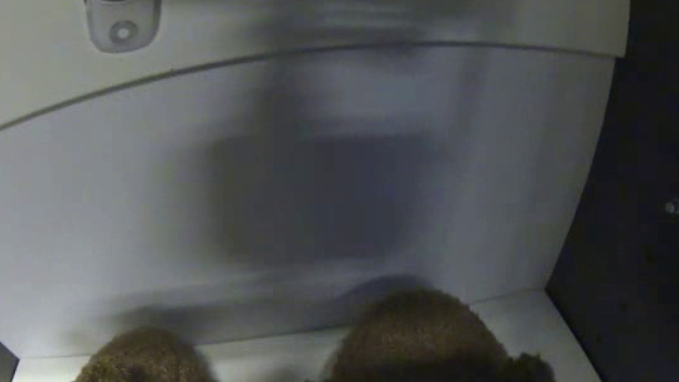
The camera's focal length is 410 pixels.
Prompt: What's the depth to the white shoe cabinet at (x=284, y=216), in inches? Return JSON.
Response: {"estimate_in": 6.0}

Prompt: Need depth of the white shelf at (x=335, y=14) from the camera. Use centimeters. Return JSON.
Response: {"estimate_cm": 10.9}

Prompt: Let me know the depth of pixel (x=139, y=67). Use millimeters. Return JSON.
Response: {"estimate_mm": 109}

